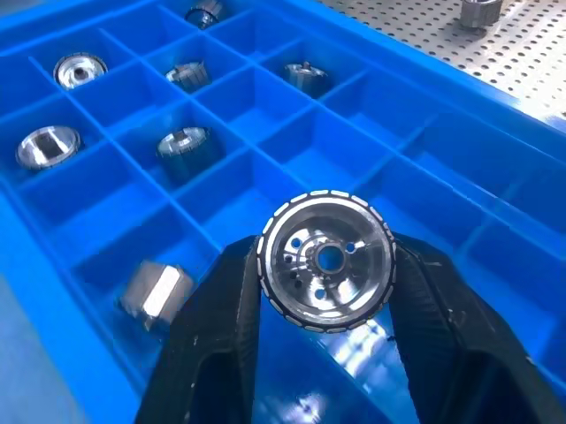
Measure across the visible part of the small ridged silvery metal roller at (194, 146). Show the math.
Real size ≈ 3.3 cm
Opposite edges: (164, 166), (211, 136)
Size in pixels = √((211 − 164)² + (166 − 136)²) = 56 px
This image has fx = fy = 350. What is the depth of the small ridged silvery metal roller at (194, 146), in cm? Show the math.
Distance = focal length × real size ÷ size in pixels = 350 × 3.3 ÷ 56 = 20.6 cm
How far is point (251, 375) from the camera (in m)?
0.074
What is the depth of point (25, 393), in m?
0.154
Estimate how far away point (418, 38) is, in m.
0.346
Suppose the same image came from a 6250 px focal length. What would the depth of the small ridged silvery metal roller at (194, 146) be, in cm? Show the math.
Distance = focal length × real size ÷ size in pixels = 6250 × 3.3 ÷ 56 = 368.3 cm
